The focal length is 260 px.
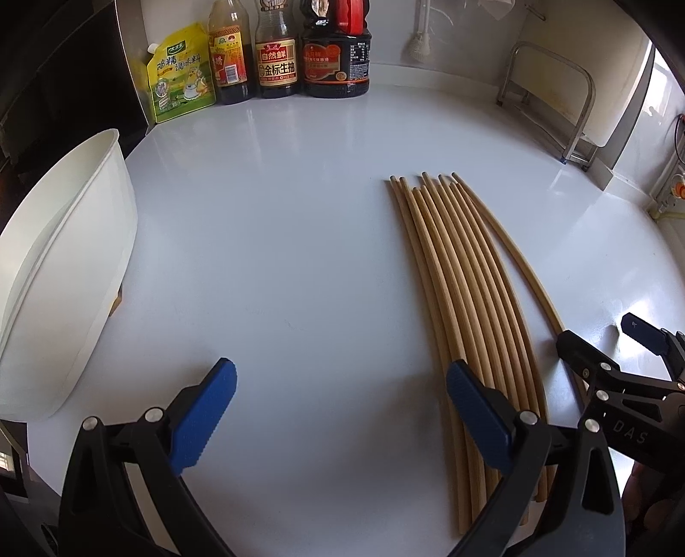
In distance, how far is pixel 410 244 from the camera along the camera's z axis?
0.164 metres

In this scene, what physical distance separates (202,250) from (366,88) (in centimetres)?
34.6

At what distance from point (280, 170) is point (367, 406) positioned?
19.2 centimetres

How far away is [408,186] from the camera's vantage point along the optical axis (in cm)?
18.7

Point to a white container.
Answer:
[64, 266]

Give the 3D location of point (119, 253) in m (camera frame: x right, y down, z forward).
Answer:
(-0.151, -0.023, 0.130)

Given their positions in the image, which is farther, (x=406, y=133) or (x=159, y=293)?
(x=406, y=133)

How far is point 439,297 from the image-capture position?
14.1 centimetres

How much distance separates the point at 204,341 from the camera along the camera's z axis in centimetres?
12.8

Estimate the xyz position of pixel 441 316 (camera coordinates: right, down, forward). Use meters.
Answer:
(0.055, 0.016, 0.137)

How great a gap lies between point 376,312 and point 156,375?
13.1 cm

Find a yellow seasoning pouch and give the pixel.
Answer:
(180, 73)

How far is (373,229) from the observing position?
17.0cm

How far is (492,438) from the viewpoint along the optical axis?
6.4 centimetres

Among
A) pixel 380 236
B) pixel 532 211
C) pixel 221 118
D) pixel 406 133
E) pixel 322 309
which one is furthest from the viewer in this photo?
pixel 221 118

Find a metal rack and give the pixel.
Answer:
(552,99)

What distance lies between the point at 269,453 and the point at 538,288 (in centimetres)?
19.2

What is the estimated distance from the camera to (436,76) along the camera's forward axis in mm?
342

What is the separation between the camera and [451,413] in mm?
110

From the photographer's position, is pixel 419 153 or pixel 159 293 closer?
pixel 159 293
